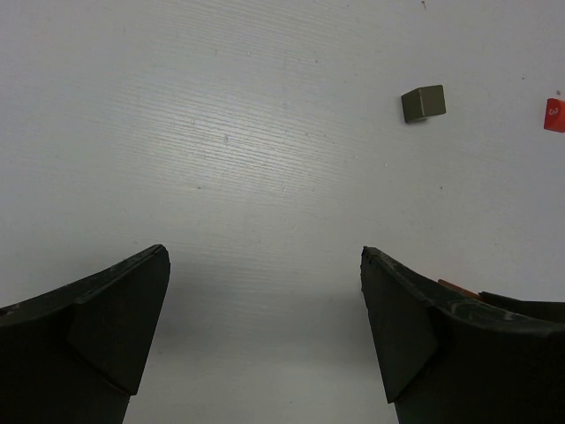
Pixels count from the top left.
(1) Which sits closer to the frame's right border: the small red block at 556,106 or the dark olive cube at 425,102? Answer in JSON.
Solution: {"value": "the small red block"}
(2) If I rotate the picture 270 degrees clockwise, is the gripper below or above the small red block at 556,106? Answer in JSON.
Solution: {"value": "below"}
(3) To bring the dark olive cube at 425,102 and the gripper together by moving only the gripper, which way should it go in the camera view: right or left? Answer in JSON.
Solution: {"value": "right"}
